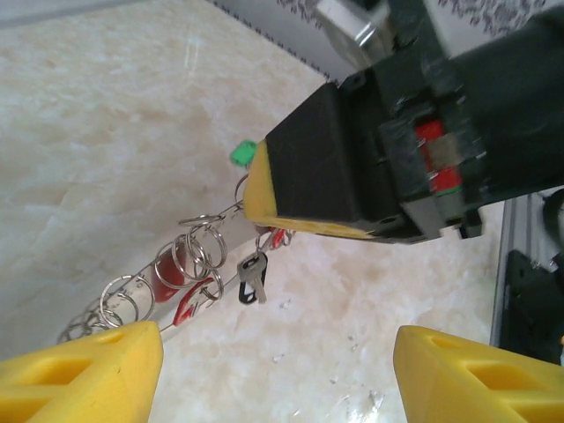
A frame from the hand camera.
fingertip approach distance the green tag = 35 cm.
the green tag lateral offset from the gripper axis = Left by 5 cm.
